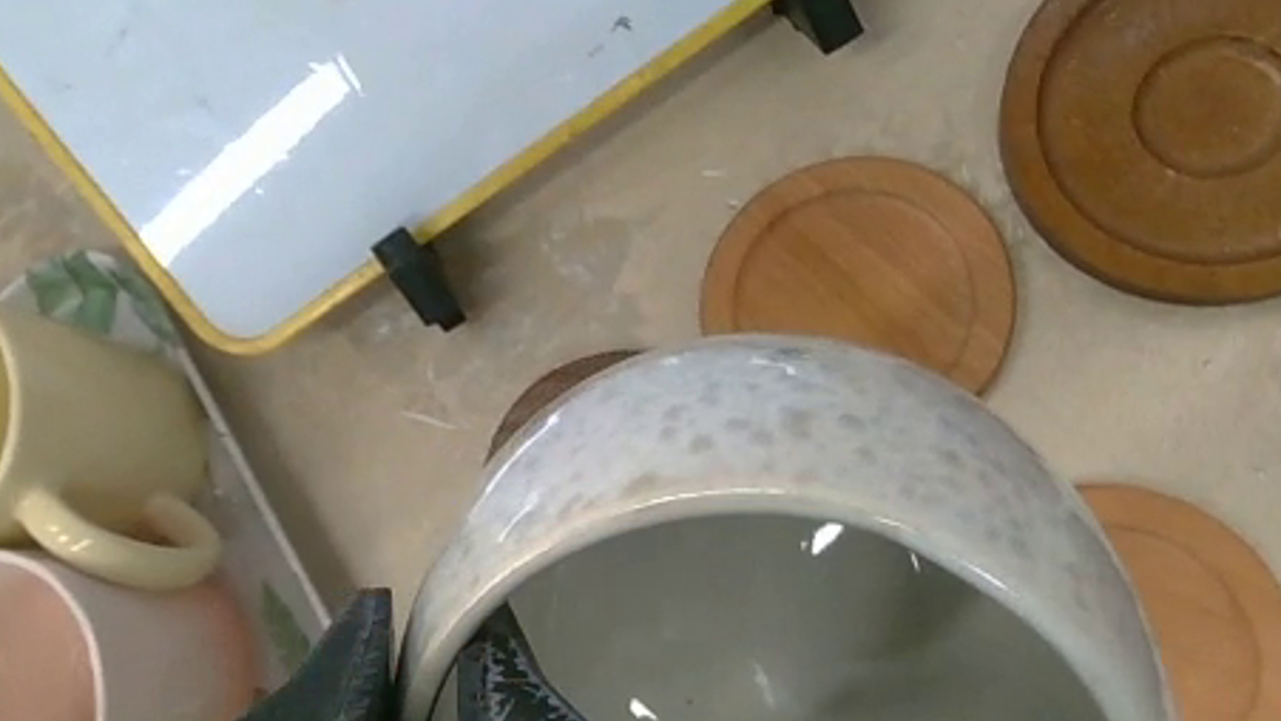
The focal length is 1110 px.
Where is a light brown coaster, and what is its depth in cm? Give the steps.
Location: (862, 251)
Edge pixels: (726, 230), (1015, 292)
Span in the image = √((1015 - 726)² + (292 - 230)²) = 296 px
Physical span ≈ 8.5 cm
Distance from the camera = focal length · physical span / span in the image = 1110 · 8.5 / 296 = 31.9 cm
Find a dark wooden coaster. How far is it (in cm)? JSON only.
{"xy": [1191, 123], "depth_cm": 30.3}
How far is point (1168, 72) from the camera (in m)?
0.31
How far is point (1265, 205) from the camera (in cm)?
29.3
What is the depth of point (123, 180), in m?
0.35
